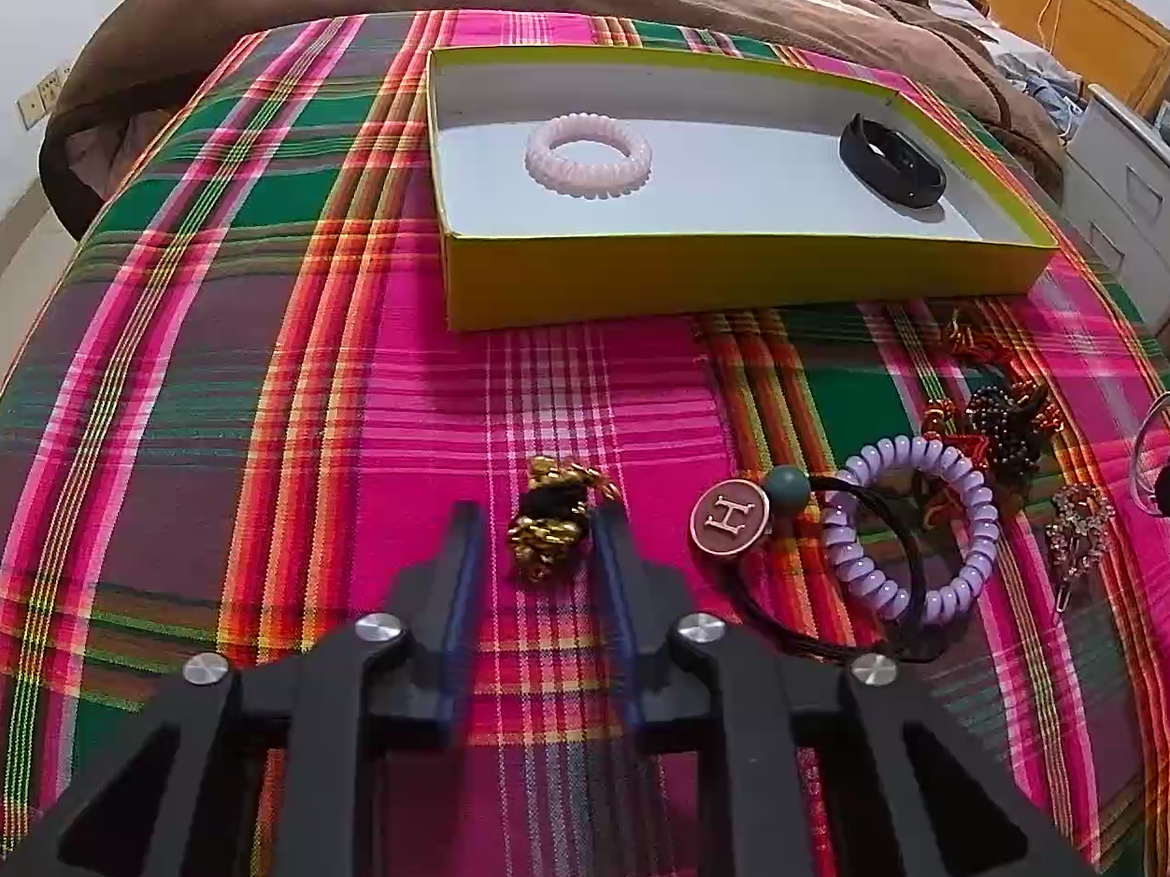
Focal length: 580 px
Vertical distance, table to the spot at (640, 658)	4.1 cm
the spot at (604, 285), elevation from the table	1.7 cm
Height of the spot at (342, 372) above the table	0.0 cm
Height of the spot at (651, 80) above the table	1.7 cm
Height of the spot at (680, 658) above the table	4.1 cm
